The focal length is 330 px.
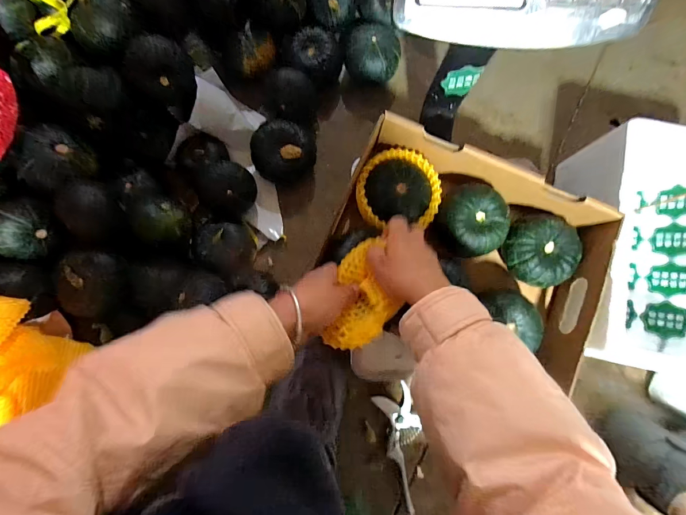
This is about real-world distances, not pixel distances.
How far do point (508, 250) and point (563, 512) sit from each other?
0.314 meters

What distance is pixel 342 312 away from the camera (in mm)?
367

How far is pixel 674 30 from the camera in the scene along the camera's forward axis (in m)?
0.676

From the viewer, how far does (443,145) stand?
1.454ft

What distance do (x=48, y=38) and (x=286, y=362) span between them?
0.557 m

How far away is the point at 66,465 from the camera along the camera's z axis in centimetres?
19.9

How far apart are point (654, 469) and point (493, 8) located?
628 millimetres

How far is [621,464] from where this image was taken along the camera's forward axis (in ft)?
1.682

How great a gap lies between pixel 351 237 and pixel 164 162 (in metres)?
0.364

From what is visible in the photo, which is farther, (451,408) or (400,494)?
(400,494)

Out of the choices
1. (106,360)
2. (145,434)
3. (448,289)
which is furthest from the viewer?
(448,289)

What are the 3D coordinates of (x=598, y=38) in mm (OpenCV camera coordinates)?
(245, -210, 320)

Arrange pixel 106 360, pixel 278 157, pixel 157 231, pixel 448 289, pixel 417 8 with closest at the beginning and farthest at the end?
pixel 106 360, pixel 448 289, pixel 417 8, pixel 157 231, pixel 278 157

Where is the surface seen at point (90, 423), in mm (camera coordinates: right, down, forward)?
(-160, 105, 211)

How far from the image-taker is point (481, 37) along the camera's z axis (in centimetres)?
34.1

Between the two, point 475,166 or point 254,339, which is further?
point 475,166

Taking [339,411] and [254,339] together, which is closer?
[254,339]

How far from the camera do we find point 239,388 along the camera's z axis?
259 mm

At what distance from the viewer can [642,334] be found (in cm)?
55.0

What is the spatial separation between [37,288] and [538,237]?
0.678 meters

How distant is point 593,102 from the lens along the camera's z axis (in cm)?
63.4

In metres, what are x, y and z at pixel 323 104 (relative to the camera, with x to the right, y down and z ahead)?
(-0.036, -0.275, 0.602)

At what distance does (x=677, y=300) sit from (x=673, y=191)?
178 mm
